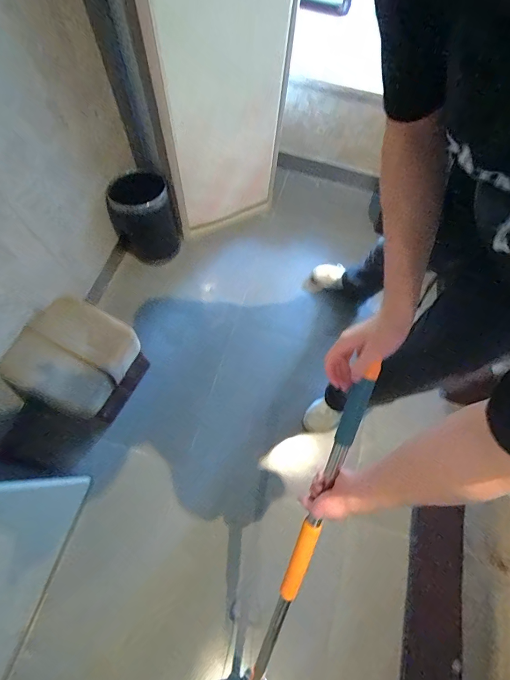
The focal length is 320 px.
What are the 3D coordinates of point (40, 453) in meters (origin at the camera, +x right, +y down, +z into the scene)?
(-0.712, 0.378, 1.062)

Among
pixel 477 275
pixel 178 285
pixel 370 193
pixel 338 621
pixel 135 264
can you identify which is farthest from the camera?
pixel 370 193

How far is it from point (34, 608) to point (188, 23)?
163.2cm

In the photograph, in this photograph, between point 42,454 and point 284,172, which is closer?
point 42,454

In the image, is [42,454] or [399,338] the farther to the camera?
[42,454]

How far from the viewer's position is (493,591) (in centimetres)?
69.1

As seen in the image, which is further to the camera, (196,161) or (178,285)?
(178,285)

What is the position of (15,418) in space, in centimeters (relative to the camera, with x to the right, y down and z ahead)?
(-72.6, 23.9, 96.6)

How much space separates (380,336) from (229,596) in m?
1.00

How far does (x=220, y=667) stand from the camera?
0.91m

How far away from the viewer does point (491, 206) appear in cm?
38.5

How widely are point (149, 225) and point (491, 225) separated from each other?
1.12m

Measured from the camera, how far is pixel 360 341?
1.447ft

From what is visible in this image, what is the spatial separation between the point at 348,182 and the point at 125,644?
1.99 m

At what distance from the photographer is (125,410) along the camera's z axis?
1.18 meters

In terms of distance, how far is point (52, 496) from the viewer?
946mm

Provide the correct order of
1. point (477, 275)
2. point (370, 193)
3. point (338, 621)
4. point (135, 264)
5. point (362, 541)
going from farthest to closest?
1. point (370, 193)
2. point (135, 264)
3. point (362, 541)
4. point (338, 621)
5. point (477, 275)

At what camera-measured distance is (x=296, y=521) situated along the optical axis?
1.11 metres

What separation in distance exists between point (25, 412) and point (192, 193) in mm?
953

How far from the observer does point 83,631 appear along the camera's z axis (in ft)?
2.90

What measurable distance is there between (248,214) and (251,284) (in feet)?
1.10

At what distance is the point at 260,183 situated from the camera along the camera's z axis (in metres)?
1.35

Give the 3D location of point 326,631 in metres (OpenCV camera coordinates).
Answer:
(0.225, 0.914, 0.999)
